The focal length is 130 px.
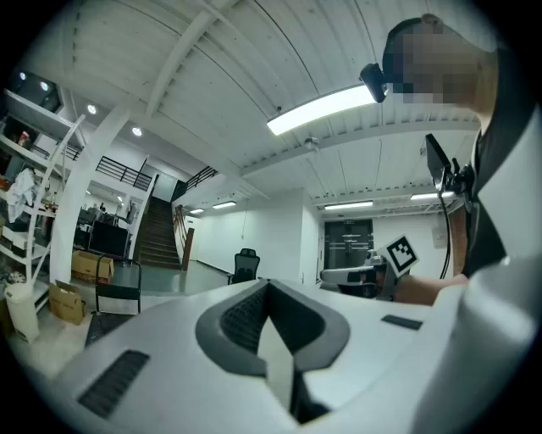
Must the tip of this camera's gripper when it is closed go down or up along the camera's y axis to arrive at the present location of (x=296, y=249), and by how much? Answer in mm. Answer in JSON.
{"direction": "down", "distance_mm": 678}

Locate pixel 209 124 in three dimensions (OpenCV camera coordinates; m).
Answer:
(-0.920, -1.454, 1.630)

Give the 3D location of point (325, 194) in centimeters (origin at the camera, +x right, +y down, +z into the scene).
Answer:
(160.5, -65.4, 342.1)

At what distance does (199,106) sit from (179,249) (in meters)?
4.342

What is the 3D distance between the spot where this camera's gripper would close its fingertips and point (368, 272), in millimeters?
205

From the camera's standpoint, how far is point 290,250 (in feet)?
9.551

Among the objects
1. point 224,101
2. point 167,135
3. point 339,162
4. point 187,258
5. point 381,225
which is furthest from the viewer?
point 381,225

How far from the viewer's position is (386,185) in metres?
2.435

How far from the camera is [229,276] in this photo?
2.086m

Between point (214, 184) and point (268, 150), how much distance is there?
6.639 ft

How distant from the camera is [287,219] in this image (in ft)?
10.531

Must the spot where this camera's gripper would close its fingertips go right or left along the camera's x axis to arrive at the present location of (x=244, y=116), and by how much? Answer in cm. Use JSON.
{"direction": "left", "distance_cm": 35.1}

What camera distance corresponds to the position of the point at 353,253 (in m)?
4.270

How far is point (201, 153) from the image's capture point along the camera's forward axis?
80.30 inches

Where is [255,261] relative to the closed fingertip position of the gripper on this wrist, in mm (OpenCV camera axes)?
(-286, 849, 2436)

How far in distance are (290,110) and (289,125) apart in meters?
0.176

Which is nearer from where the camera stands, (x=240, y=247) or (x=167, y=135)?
(x=167, y=135)

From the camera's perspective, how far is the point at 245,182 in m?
2.860

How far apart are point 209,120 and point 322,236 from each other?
484.2cm

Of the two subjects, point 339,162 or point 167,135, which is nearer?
point 167,135

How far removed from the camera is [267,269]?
3.123 m

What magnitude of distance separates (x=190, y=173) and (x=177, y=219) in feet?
12.534

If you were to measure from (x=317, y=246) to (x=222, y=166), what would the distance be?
3.438 metres

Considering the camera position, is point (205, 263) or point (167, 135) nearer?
point (167, 135)

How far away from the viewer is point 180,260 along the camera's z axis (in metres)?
3.579

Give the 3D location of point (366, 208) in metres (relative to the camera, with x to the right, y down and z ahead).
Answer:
(3.353, -0.300, 3.794)

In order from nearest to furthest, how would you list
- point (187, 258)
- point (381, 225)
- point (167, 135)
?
point (167, 135) → point (187, 258) → point (381, 225)
